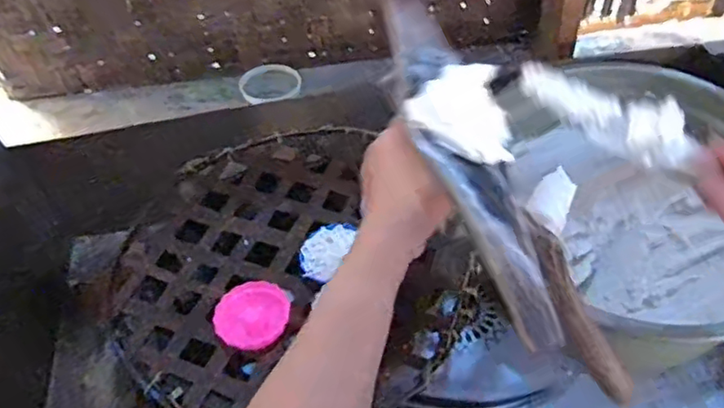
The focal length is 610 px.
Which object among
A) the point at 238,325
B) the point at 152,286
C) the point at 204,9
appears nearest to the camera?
the point at 238,325

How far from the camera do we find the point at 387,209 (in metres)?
0.39

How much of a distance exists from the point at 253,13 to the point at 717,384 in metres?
0.78

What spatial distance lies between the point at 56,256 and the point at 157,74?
0.36 m

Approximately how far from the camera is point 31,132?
903 mm

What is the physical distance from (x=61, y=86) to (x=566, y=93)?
0.82m

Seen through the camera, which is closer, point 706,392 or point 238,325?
point 238,325

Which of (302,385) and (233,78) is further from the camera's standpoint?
(233,78)

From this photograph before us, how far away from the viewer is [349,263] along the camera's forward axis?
38.5cm

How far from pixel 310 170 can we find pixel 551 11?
0.47 m

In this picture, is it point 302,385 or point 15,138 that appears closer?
point 302,385

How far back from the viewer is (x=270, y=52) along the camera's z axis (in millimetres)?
957

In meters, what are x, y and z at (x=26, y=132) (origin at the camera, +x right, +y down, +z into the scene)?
(-0.456, -0.099, 0.905)

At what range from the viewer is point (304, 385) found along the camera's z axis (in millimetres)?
380

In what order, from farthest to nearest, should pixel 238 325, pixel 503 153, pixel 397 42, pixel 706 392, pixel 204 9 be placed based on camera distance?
pixel 204 9
pixel 706 392
pixel 238 325
pixel 397 42
pixel 503 153

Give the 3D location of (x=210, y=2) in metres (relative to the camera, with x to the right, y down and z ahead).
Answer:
(-0.205, -0.278, 0.873)

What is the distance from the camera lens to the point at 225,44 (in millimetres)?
936

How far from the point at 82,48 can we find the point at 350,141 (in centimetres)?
47.9

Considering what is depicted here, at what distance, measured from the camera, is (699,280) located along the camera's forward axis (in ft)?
2.31

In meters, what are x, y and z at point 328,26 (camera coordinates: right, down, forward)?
(-0.047, -0.264, 0.920)

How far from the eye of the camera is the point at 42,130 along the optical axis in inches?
35.51

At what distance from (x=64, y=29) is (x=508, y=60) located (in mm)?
641

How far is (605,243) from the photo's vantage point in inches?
30.24
